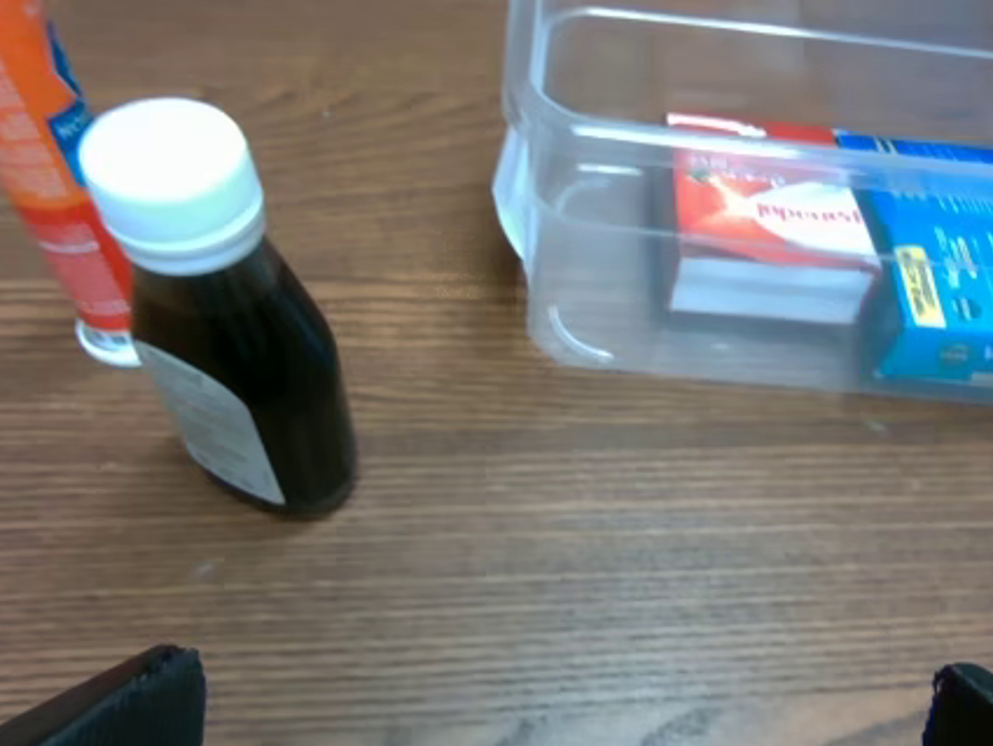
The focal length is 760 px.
the white cap width across (cm)	2.8
